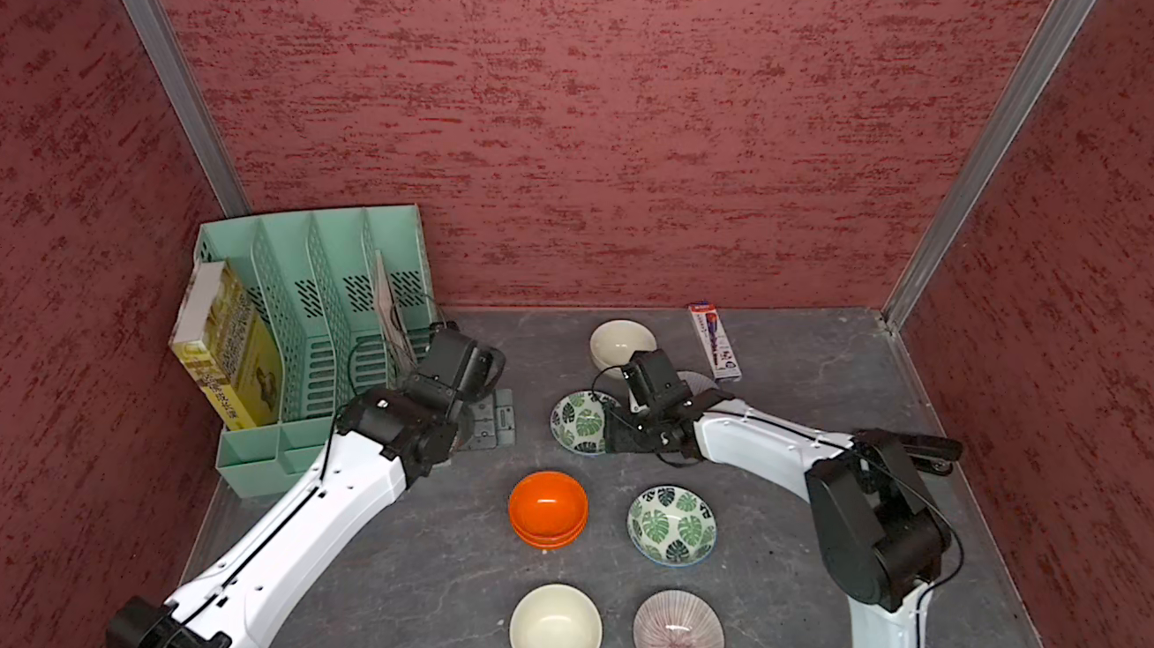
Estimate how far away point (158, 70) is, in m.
0.880
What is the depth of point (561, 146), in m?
0.997
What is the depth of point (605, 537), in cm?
94.0
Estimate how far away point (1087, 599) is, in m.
0.820
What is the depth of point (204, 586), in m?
0.432
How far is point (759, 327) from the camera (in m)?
1.214
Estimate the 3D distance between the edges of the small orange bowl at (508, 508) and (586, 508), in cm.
11.2
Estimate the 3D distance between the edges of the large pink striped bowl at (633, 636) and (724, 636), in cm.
11.6
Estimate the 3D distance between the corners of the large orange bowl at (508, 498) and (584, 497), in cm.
11.0
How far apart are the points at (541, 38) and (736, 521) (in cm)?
74.3
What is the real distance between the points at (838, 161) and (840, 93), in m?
0.120
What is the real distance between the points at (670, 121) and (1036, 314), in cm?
59.4
